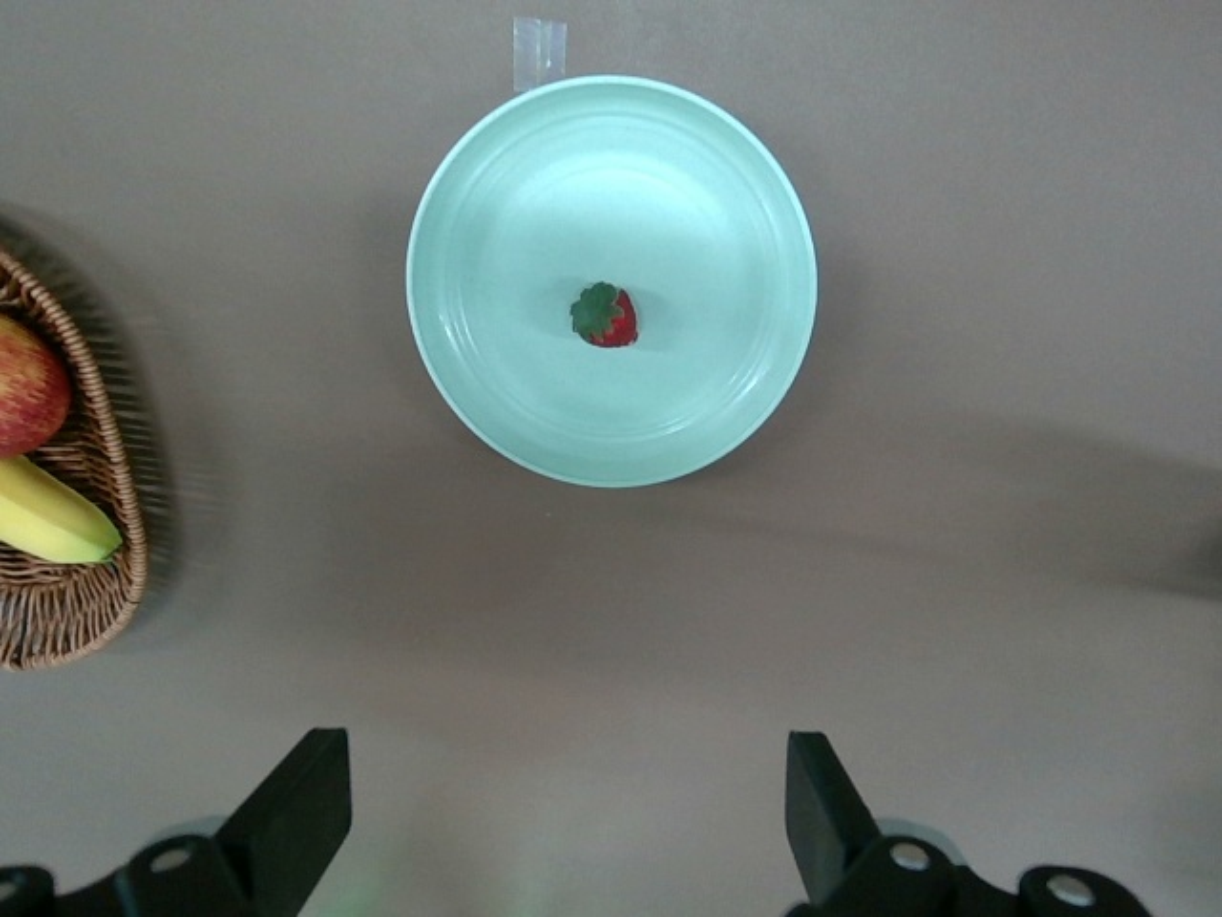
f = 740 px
Looking at the picture, what's the actual width of the plate at pixel 518,228?
Looks like 198 millimetres.

How far away does the strawberry at pixel 606,318 sit from the point where this was shot?
Estimated at 355 millimetres.

If you measured straight from the banana at pixel 50,516 to the apple at pixel 23,384 with a ruler, what would you get?
Just about 79 millimetres.

What's the z-distance of the apple at pixel 23,384 from the camera?
Close to 349 millimetres.

Depth reading at the plate at pixel 518,228?
Looks like 360 millimetres.

